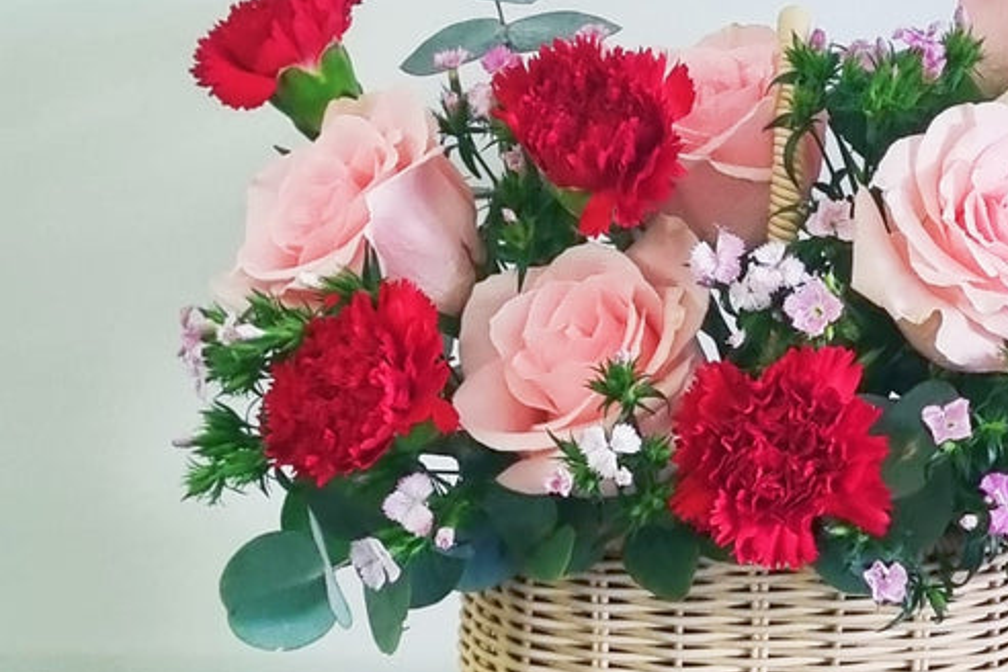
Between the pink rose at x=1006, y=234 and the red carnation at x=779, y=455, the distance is 9 cm.
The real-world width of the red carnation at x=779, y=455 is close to 6 cm.
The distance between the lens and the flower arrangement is 83 cm.
